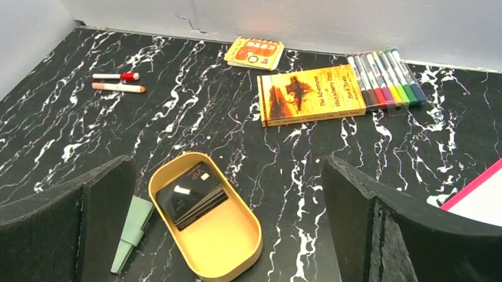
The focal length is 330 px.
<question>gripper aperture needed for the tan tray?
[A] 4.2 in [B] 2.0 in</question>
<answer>A</answer>
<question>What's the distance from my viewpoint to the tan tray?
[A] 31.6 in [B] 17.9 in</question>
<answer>B</answer>
